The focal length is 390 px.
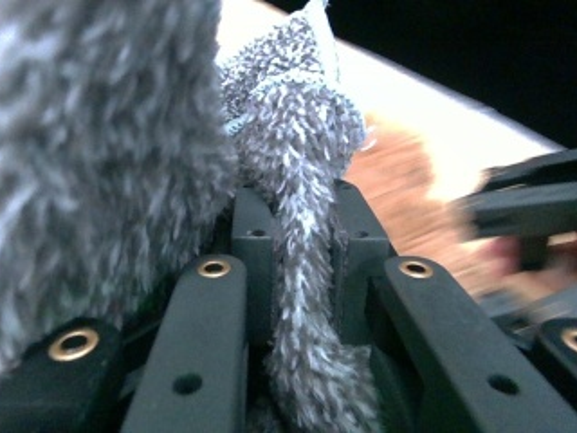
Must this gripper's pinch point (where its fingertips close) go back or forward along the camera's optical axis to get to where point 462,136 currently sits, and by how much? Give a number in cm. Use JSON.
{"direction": "forward", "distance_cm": 23.7}

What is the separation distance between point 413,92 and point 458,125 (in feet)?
0.17

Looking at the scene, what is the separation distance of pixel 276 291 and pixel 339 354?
0.02 metres

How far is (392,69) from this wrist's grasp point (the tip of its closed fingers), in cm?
33.7

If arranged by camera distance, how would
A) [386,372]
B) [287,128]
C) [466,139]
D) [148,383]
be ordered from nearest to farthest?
[148,383]
[386,372]
[287,128]
[466,139]

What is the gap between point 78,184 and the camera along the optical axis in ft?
0.20

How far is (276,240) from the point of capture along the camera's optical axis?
0.287ft

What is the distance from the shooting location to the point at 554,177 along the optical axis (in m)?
0.18

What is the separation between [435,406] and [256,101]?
0.08 metres

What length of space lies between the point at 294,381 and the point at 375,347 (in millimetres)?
18

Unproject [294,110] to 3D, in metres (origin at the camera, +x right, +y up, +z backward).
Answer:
(0.001, 0.028, -0.103)

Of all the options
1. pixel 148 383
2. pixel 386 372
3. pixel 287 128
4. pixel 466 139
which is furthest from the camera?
pixel 466 139

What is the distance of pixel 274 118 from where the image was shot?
10.2 cm

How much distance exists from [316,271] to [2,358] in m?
0.06

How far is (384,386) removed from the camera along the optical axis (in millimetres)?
73

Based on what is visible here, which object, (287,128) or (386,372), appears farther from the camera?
(287,128)

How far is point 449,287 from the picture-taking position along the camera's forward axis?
0.07 m

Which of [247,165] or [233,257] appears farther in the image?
[247,165]

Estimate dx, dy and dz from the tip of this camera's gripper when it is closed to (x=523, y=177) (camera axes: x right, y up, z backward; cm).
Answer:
(10.8, 1.3, -7.5)

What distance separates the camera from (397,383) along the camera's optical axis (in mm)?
68

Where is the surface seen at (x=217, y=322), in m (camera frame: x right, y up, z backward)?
(-0.011, -0.017, -0.061)

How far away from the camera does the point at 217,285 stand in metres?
0.07

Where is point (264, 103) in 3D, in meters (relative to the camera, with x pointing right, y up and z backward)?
(-0.007, 0.030, -0.106)

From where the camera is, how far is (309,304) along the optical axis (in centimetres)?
8.3

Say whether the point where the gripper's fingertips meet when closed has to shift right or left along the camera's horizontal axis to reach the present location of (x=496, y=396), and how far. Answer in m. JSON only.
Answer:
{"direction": "right", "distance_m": 0.026}
